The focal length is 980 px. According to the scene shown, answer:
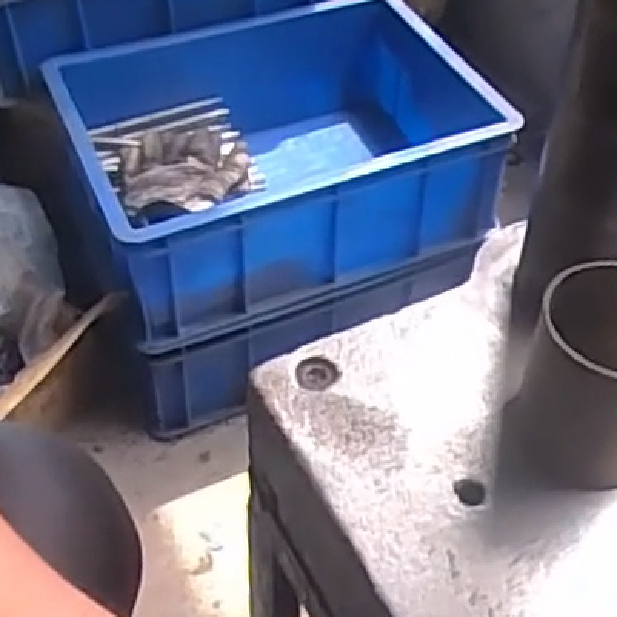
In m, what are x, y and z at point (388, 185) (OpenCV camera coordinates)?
(0.074, -0.115, 0.907)

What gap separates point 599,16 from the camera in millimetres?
424

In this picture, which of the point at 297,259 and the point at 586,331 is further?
the point at 297,259

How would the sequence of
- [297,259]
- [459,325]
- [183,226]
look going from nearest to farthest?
[459,325] → [183,226] → [297,259]

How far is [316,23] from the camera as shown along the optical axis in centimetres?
108.8

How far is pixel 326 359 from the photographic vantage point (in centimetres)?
52.7

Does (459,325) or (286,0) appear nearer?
(459,325)

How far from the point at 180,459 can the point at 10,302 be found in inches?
9.10

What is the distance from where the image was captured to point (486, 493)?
471 mm

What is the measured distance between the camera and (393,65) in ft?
3.592

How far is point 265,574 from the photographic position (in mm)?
623

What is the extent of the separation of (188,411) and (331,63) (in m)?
0.425

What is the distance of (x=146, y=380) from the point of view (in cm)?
95.0

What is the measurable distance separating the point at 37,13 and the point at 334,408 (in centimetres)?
65.2

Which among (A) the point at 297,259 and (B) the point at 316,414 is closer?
(B) the point at 316,414

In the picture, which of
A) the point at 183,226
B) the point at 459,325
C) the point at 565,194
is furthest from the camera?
the point at 183,226

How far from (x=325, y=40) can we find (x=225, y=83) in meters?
0.125

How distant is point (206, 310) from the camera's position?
932mm

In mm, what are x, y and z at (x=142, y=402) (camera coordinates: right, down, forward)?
(-162, 91, 984)

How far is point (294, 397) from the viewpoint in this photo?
0.507 m

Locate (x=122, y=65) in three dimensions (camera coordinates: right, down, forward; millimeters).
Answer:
(-197, -258, 1040)

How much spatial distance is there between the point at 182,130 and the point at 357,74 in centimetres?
21.4

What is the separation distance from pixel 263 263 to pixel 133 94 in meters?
0.277
